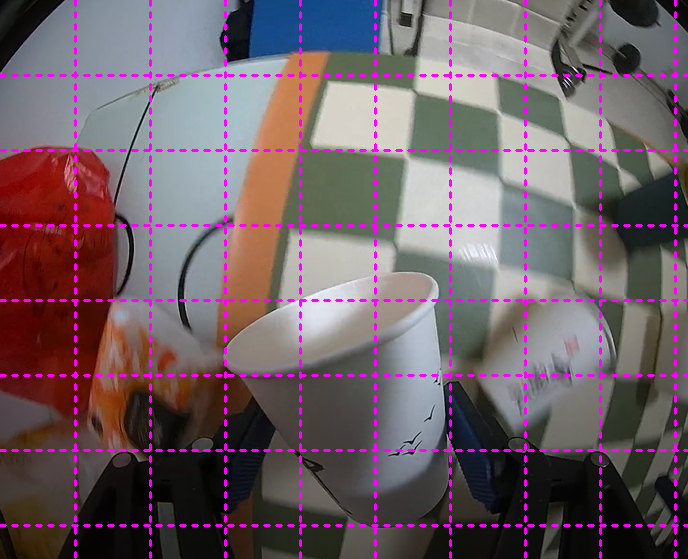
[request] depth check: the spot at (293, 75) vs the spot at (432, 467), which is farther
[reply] the spot at (293, 75)
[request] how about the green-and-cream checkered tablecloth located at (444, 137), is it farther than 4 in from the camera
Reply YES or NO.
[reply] YES
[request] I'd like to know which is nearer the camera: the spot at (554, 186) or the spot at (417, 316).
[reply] the spot at (417, 316)
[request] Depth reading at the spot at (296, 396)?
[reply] roughly 3 in
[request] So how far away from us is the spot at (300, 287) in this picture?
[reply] roughly 8 in
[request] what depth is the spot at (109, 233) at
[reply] roughly 9 in
